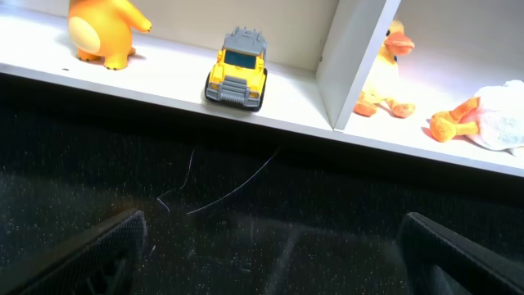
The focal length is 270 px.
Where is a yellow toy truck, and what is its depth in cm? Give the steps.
Location: (235, 83)
Endpoints: (217, 62), (266, 73)
Size in the image = √((266 - 217)² + (73 - 62)²) = 50 px
True size ≈ 5.1 cm
Distance from the camera = focal length · true size / size in the image = 270 · 5.1 / 50 = 27.5 cm
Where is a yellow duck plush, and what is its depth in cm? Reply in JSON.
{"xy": [379, 91], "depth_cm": 35.6}
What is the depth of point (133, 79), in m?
0.306
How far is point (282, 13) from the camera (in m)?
0.406
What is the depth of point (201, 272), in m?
0.234
